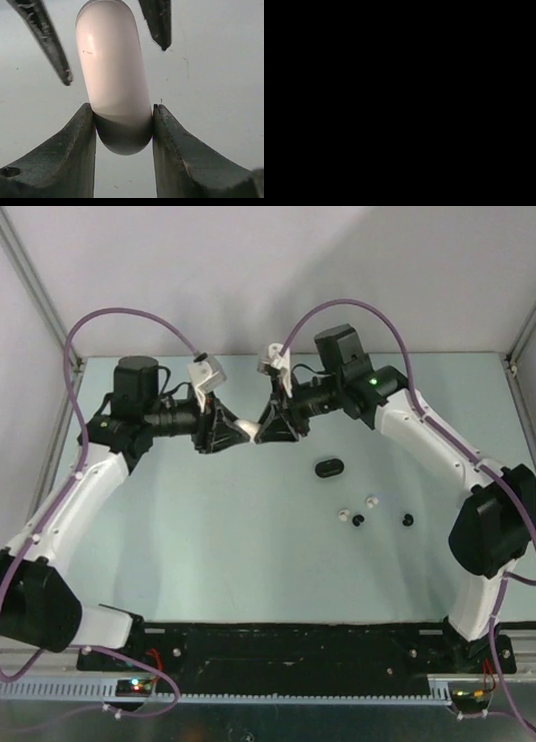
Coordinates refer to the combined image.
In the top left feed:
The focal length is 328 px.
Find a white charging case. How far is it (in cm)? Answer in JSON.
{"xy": [113, 73], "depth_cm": 12.0}
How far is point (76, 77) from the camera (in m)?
0.426
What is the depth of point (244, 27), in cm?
41.9
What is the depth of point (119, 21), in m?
0.121
